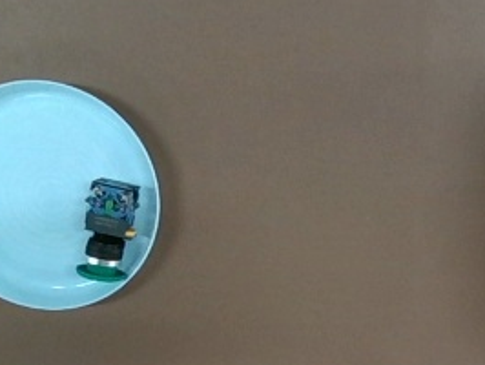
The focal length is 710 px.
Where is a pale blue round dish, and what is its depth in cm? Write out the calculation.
Location: (17, 159)
Edge pixels: (43, 81), (43, 309)
Apparent size = 309 - 81 = 228 px
True size ≈ 18.5 cm
Distance = focal length × true size / apparent size = 710 × 18.5 / 228 = 57.6 cm
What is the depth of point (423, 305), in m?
0.600
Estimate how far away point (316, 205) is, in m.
0.579
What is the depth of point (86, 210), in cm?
57.8
